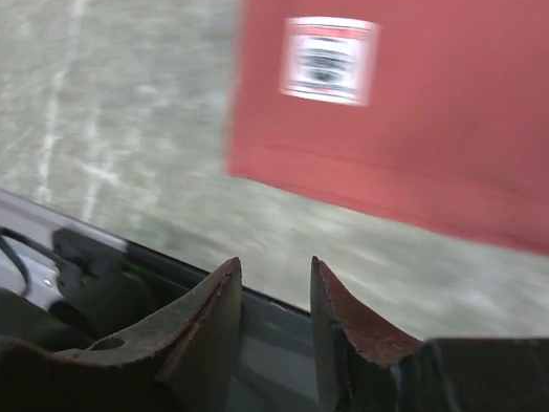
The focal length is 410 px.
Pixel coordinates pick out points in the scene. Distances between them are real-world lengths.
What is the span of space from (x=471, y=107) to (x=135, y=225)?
0.26m

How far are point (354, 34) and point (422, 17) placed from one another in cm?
3.4

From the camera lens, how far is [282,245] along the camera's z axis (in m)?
0.27

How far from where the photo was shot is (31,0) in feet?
1.04

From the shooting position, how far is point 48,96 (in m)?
0.34

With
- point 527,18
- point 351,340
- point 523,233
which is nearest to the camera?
point 351,340

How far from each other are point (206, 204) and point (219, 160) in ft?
0.12

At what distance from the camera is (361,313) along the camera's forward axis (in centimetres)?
9.3

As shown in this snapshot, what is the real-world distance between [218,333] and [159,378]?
4.7 cm

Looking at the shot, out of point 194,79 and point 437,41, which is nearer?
point 437,41

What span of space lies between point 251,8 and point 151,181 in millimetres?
145

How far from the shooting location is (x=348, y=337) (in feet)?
0.26

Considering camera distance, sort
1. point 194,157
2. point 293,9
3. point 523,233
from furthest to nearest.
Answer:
point 194,157 → point 293,9 → point 523,233

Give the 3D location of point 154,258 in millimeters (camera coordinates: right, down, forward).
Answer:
(-96, 42, 331)

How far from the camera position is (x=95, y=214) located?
0.35 m

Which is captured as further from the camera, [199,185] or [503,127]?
[199,185]

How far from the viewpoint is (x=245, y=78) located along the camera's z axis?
250 mm

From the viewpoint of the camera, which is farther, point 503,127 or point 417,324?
point 417,324

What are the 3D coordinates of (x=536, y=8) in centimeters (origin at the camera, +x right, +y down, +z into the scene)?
(11.2, -8.4, 17.3)

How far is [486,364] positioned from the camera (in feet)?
0.10

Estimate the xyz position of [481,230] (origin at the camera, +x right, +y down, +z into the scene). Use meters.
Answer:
(0.107, 0.013, 0.209)

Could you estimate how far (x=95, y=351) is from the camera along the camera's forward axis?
70mm
